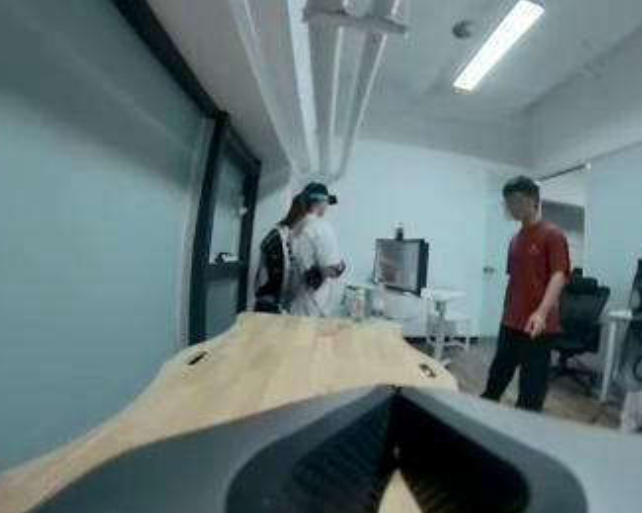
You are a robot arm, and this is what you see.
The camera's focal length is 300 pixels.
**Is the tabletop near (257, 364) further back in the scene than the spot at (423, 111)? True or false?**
False.

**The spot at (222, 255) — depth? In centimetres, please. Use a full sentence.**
The range from the camera to the spot at (222, 255) is 207.3 centimetres.

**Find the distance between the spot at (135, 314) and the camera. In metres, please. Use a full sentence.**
The range from the camera to the spot at (135, 314) is 1.161 metres.

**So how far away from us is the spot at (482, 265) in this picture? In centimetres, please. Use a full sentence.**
The camera sees the spot at (482, 265) at a depth of 347.0 centimetres.

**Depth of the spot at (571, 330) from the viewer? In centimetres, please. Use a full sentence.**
The distance between the lens and the spot at (571, 330) is 219.0 centimetres.

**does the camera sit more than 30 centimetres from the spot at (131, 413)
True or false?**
True.

